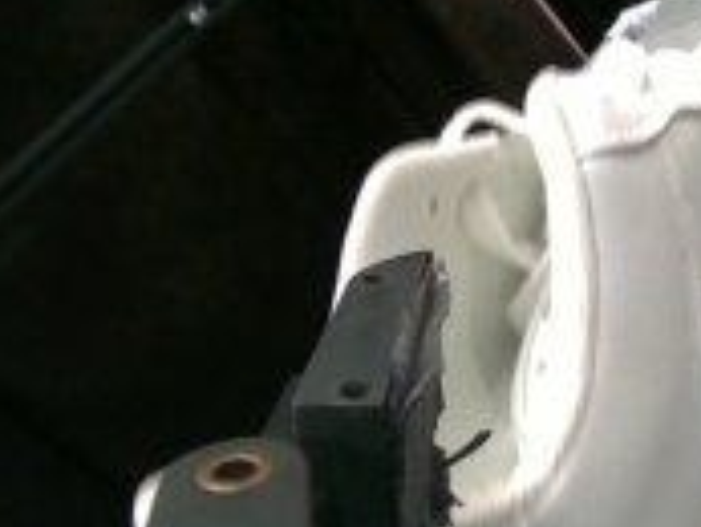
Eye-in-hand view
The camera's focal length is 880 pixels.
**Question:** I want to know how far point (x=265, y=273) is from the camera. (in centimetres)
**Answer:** The camera is 133.7 centimetres from point (x=265, y=273).

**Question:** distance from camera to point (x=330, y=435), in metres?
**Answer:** Depth: 0.076 metres.

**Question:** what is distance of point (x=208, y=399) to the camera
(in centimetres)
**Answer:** Close to 132.6 centimetres.

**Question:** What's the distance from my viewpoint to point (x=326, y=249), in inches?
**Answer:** 53.7 inches or so.

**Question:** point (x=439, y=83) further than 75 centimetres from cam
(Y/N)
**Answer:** Y.

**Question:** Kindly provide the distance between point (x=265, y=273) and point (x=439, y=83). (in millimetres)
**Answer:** About 405 millimetres.

